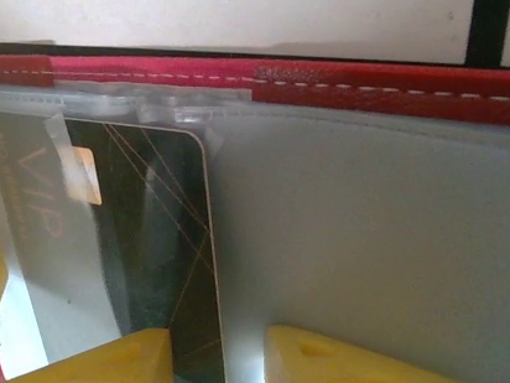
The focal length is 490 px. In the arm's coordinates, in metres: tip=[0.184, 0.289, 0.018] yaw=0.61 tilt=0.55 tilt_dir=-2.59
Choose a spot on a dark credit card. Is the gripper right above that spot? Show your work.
Dark credit card: at (129, 228)
Going straight down, the gripper lands at: (223, 346)
Error right in the image ≈ -0.020 m
Error up in the image ≈ 0.021 m
Image right, in the arm's axes = (cos(yaw), sin(yaw)) = (cos(0.61), sin(0.61)) = (0.820, 0.573)
Image up, in the arm's axes = (-sin(yaw), cos(yaw)) = (-0.573, 0.820)
Move = error right * image right + error up * image up = -0.020 * (0.820, 0.573) + 0.021 * (-0.573, 0.820) = (-0.028, 0.006) m
Goal = tip + move = (0.184, 0.289) + (-0.028, 0.006) = (0.156, 0.295) m
Distance to move = sqrt((-0.028)^2 + 0.006^2) = 0.029 m
Lined up (within 0.02 m)? 0.029 >= 0.02, so no
